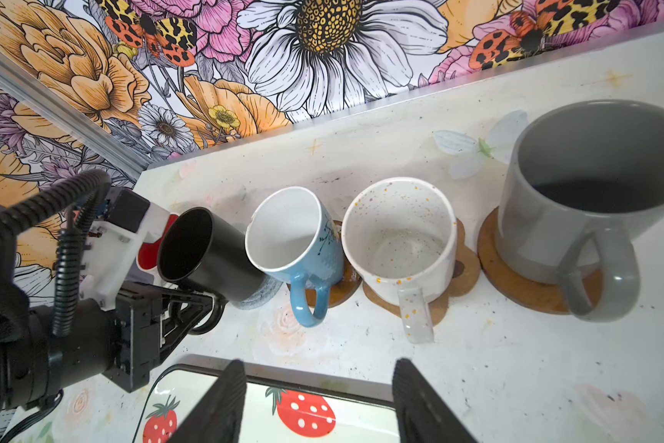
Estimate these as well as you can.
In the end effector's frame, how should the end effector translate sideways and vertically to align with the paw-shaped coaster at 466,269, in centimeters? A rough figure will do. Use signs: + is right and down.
[15, 7]
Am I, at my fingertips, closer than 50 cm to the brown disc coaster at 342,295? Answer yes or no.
yes
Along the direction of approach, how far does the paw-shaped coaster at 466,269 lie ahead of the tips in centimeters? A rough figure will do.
15
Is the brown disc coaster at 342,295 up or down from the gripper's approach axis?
down
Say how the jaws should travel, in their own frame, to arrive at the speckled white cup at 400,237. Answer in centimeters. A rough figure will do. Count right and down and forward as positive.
[10, 6, 19]
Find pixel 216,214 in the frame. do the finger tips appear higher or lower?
lower
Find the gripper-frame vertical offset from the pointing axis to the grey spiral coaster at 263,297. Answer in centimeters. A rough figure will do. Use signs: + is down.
15
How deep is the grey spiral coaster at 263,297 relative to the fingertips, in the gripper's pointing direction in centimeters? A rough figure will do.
21
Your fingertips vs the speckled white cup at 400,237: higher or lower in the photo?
lower
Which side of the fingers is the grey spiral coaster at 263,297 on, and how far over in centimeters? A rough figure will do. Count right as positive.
-7
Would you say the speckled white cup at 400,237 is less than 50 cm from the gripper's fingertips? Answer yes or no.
yes
